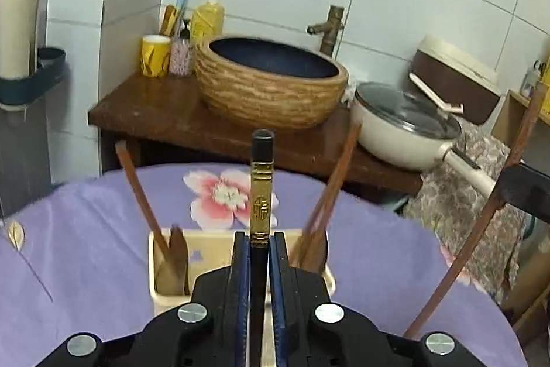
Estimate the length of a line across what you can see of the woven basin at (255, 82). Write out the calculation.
Real size ~ 33.7 cm
Edge pixels: (195, 69), (339, 101)
Size in pixels = sqrt((339 - 195)**2 + (101 - 69)**2) = 148 px
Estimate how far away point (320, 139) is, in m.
0.848
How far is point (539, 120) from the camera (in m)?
1.096
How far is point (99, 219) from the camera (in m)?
0.462
